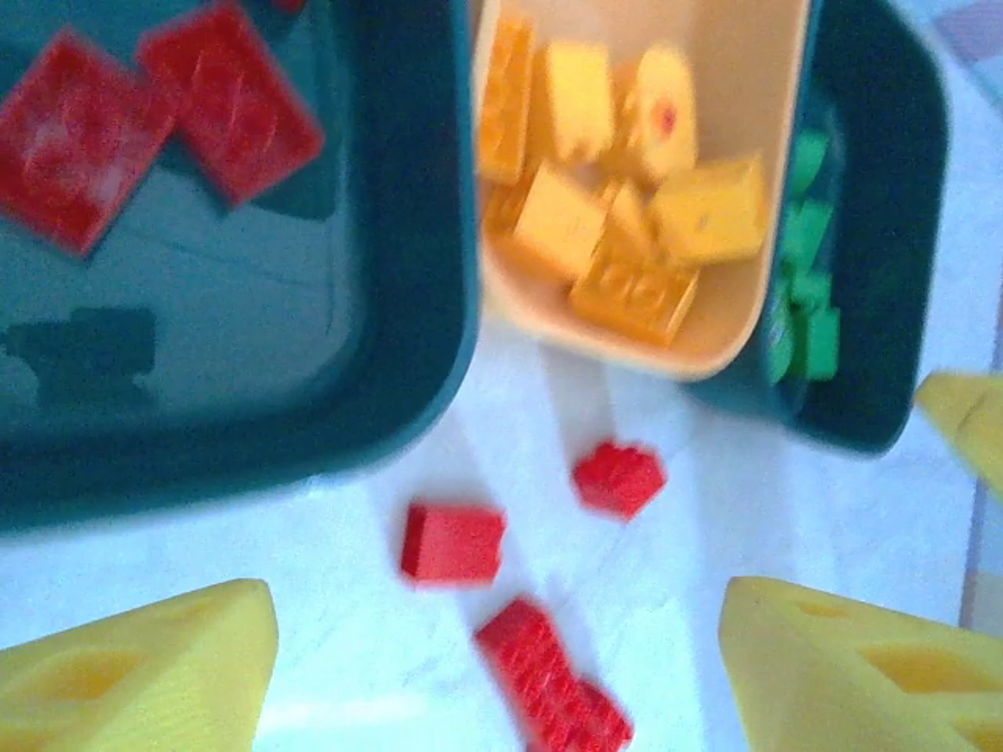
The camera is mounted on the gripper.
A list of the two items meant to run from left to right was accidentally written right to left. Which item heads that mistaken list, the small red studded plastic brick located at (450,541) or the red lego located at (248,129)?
the small red studded plastic brick
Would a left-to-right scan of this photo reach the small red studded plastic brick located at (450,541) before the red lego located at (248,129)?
no
